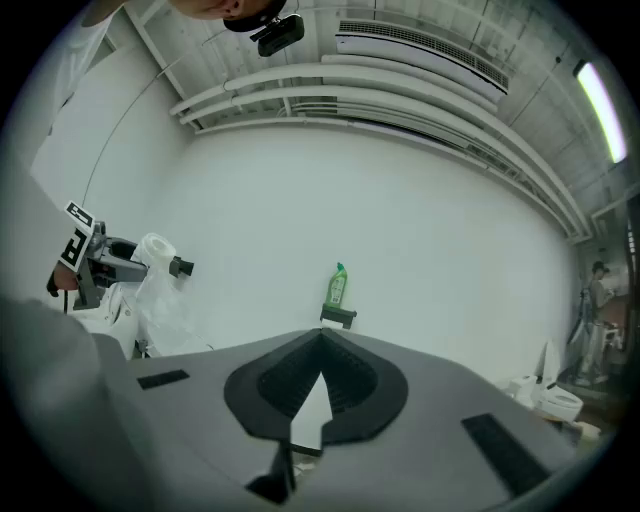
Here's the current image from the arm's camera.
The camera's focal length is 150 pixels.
Pixel (221, 181) is at a depth of 1102 mm.
Of the pair pixel (432, 157) and pixel (416, 248), the one farther out is pixel (432, 157).
The camera's distance to pixel (370, 316) comes out to 755 mm.
Along the camera's viewing axis, pixel (355, 202) is 923 mm out.
The distance separating pixel (432, 157) and pixel (317, 387) is roughly 1863 mm.
